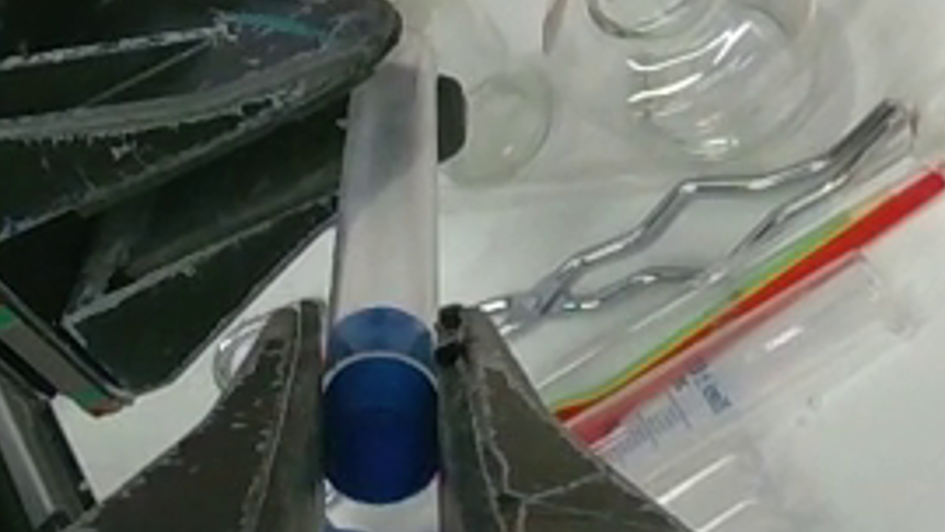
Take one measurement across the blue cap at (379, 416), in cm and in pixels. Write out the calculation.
Physical size ≈ 1.9 cm
Opposite edges: (379, 309), (379, 505)
Apparent size = 505 - 309 = 196 px
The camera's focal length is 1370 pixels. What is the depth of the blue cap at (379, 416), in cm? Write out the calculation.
Distance = focal length × physical size / apparent size = 1370 × 1.9 / 196 = 13.3 cm
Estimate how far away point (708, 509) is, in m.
0.348
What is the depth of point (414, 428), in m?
0.129
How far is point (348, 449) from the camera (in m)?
0.128
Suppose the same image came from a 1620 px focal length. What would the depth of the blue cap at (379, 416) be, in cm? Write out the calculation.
Distance = focal length × physical size / apparent size = 1620 × 1.9 / 196 = 15.7 cm
